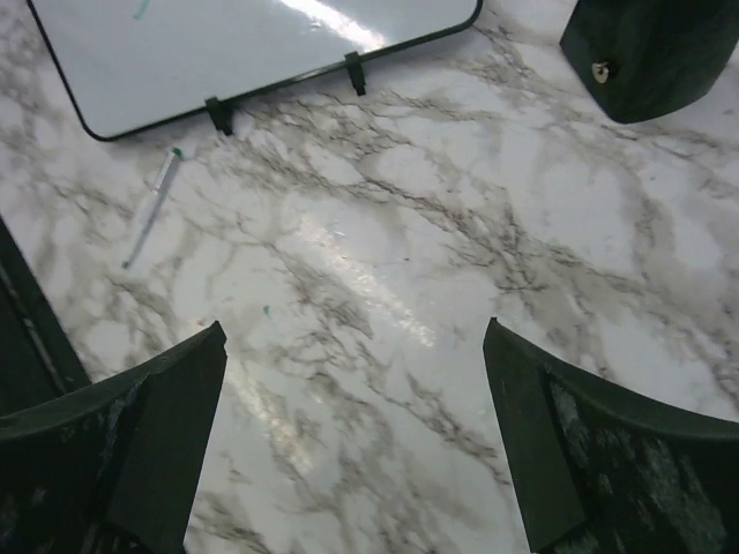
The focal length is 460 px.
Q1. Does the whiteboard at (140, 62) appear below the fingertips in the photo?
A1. No.

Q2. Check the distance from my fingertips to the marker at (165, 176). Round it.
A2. ~40 cm.

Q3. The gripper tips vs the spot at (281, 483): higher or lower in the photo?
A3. Higher.

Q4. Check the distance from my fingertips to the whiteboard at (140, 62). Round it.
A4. ~44 cm.

